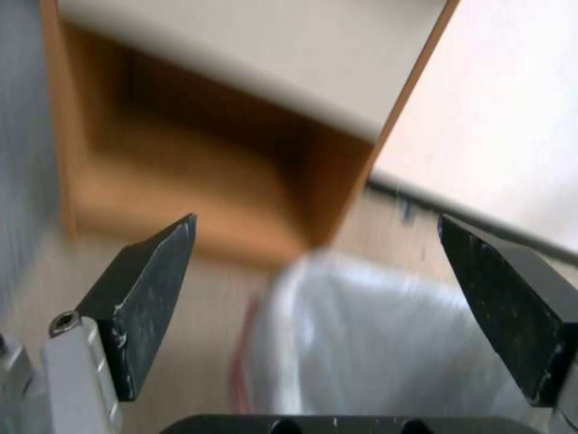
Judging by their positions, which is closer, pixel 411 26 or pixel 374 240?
pixel 411 26

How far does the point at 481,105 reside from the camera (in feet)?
2.43

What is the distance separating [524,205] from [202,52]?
3.605 ft

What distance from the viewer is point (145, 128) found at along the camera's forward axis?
49.1cm

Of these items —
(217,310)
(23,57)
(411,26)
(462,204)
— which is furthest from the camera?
(462,204)

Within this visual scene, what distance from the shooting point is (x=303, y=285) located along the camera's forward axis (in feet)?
0.66

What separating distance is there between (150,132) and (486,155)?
86.8cm

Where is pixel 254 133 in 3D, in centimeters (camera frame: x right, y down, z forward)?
(-7.2, -13.3, 61.6)

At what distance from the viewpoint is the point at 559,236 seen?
3.519 feet

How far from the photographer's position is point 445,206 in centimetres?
94.1

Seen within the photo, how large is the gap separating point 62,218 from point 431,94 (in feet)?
2.52

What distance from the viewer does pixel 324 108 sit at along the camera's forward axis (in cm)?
35.8

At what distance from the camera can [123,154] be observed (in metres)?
0.45

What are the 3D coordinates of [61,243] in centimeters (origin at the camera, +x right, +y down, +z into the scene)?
(-31.8, 2.6, 40.6)

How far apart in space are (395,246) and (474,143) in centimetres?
32.8

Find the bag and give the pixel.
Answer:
(373, 337)

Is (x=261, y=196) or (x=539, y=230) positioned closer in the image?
(x=261, y=196)

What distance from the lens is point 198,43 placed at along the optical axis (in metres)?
0.30
